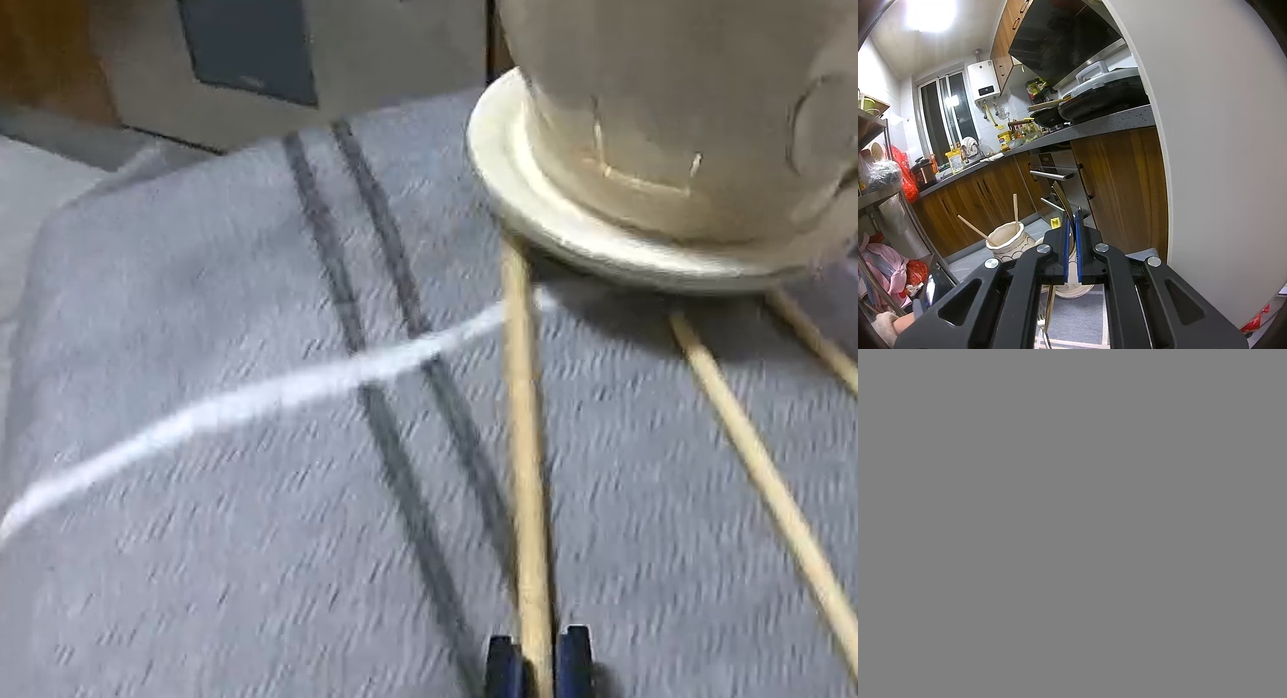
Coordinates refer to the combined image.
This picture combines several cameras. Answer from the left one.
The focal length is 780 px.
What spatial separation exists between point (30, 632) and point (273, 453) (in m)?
0.062

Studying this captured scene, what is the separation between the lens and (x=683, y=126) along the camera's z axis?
0.445 feet

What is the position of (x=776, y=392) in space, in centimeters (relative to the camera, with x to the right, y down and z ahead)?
(7.5, 0.8, 15.7)

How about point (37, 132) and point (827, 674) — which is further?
point (37, 132)

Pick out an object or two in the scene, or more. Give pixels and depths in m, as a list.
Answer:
- saucer (631, 249): 0.158 m
- wooden chopstick (527, 442): 0.152 m
- grey striped cloth (187, 542): 0.143 m

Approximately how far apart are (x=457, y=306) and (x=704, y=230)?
5.7 centimetres

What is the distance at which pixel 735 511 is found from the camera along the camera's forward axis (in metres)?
0.140

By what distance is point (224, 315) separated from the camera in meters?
0.181

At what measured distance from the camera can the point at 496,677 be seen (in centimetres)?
10.5

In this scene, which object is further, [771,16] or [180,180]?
[180,180]

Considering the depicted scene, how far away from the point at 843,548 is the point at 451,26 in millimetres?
579

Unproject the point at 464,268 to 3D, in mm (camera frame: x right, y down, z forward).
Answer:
(8, -19, 185)

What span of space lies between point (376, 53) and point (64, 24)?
0.539 meters

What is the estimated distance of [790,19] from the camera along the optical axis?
0.356 ft

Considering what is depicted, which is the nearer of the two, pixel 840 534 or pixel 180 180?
pixel 840 534

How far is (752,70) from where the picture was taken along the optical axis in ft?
0.389

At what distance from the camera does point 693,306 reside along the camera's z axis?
17.4cm

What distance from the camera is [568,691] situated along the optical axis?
0.098 m
